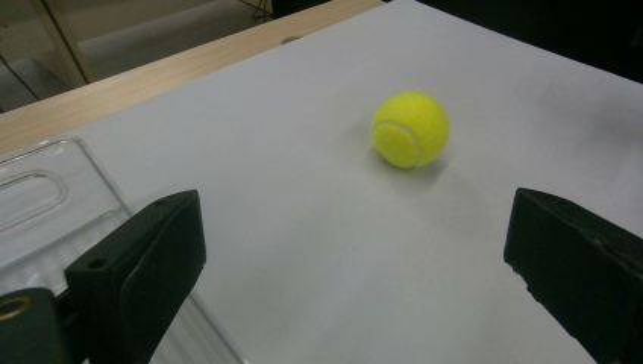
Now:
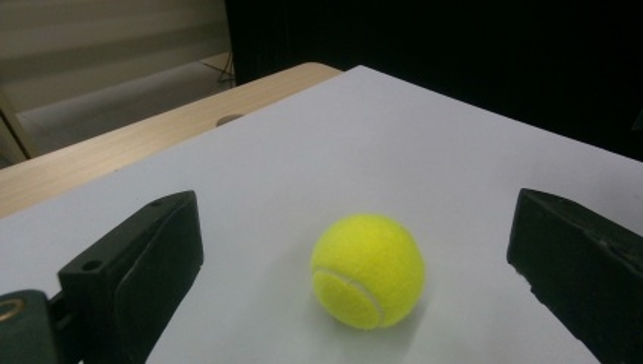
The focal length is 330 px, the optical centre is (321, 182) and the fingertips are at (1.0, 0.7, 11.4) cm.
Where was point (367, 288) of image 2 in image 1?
[412, 132]
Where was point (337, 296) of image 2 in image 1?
[391, 139]
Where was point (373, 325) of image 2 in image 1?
[413, 160]
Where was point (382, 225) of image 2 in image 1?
[424, 96]
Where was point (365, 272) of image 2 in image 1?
[411, 121]
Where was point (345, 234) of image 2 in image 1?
[398, 100]
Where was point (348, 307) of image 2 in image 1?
[397, 145]
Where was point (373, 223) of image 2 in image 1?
[418, 95]
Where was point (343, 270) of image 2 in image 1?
[397, 121]
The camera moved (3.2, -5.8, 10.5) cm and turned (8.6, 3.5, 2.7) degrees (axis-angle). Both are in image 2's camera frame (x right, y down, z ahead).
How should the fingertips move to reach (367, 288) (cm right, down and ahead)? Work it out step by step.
Same point in image 1: (412, 132)
Lens distortion: small
Without the rotation = (412, 132) rotated by (-8.6, -3.5, -2.7) degrees = (388, 179)
Shift in y = 179 - 288 = -109 px
Pixels from centre = 179 - 182 = -3 px
Depth = (focal length × move down - pixels from centre × move ahead) / shift = (330 × (-5.8) - (-3) × 10.5) / (-109) = (-1914 - (-31.5)) / (-109) = -1882.5 / (-109) = 17.3 cm
Right of the camera = (x - centre x) × depth / focal length = (367 - 321) × 17.3 / 330 = 2.4 cm
Down from the camera = (y - centre y) × depth / focal length = (288 - 182) × 17.3 / 330 = 5.6 cm
Offset = (right, down, depth) - fingertips = (2.4, 5.6, 17.3) - (1.0, 0.7, 11.4) = (1.4, 4.9, 5.9) cm
Would the fingertips close on that exact spot? no
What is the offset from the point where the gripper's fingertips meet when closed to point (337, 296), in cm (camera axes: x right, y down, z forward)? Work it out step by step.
Same point in image 1: (391, 139)
Lens distortion: small
Without the rotation = (391, 139) rotated by (-8.6, -3.5, -2.7) degrees = (369, 186)
Shift in y = 186 - 296 = -110 px
Pixels from centre = 186 - 182 = 4 px
Depth = (focal length × move down - pixels from centre × move ahead) / shift = (330 × (-5.8) - 4 × 10.5) / (-110) = (-1914 - 42) / (-110) = -1956 / (-110) = 17.8 cm
Right of the camera = (x - centre x) × depth / focal length = (337 - 321) × 17.8 / 330 = 0.9 cm
Down from the camera = (y - centre y) × depth / focal length = (296 - 182) × 17.8 / 330 = 6.1 cm
Offset = (right, down, depth) - fingertips = (0.9, 6.1, 17.8) - (1.0, 0.7, 11.4) = (-0.1, 5.4, 6.4) cm
Would the fingertips close on that exact spot? no
